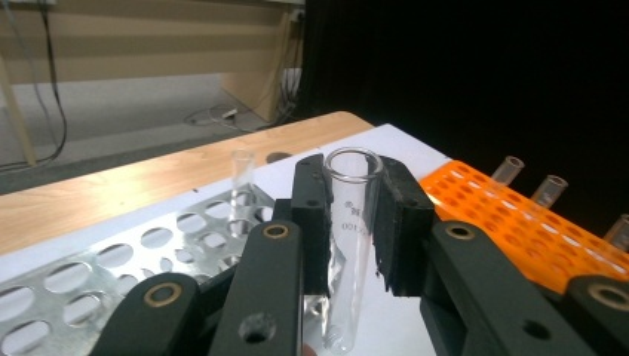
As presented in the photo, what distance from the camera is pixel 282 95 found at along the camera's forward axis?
1922mm

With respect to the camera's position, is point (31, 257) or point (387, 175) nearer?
point (387, 175)

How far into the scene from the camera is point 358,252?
4.00 inches

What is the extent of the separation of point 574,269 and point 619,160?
2.594ft

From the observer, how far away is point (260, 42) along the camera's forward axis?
1.677m

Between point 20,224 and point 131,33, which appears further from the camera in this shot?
point 131,33

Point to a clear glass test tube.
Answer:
(349,245)

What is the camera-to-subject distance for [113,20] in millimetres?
1196

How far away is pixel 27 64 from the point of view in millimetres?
1098

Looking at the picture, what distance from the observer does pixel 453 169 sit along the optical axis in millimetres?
415

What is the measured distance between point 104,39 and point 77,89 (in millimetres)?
861

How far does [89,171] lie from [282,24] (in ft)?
3.787

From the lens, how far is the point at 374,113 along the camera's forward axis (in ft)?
4.586

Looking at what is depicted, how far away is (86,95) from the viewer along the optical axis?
1.818m

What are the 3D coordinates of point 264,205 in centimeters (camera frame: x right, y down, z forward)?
(-3.7, 2.1, 24.4)

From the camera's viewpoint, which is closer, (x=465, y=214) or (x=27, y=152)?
(x=465, y=214)

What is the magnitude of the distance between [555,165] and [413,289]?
110.7 centimetres

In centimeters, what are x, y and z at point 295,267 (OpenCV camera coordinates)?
(-0.3, 1.7, 6.2)
